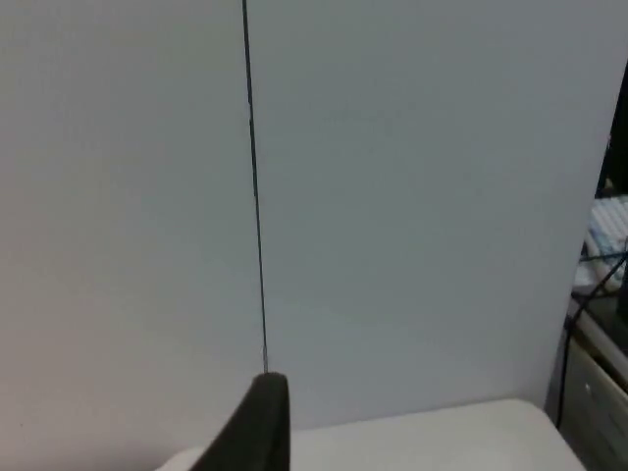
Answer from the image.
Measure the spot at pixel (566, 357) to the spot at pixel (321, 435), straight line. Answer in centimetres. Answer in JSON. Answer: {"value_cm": 45.2}
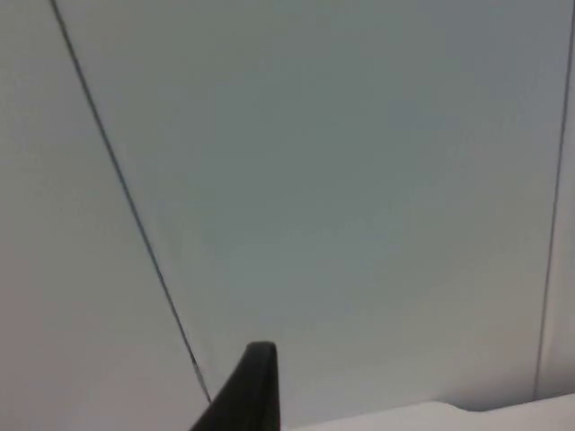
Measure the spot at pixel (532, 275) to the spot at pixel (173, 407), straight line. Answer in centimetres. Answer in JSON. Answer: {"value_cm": 42.7}
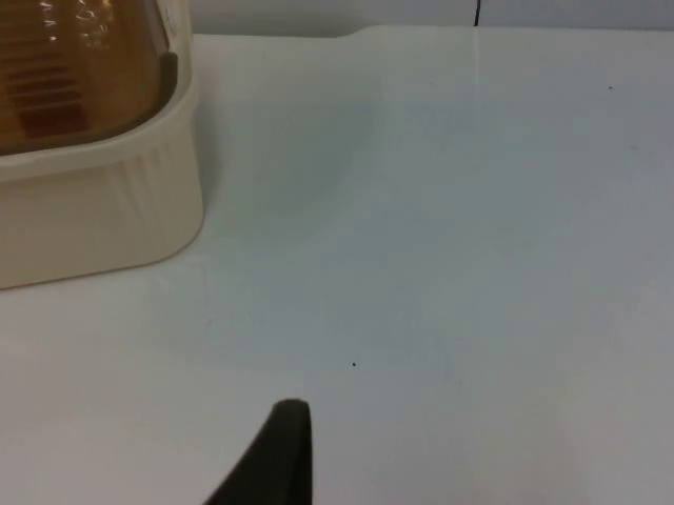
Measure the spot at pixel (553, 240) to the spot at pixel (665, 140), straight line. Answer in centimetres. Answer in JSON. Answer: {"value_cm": 17.3}
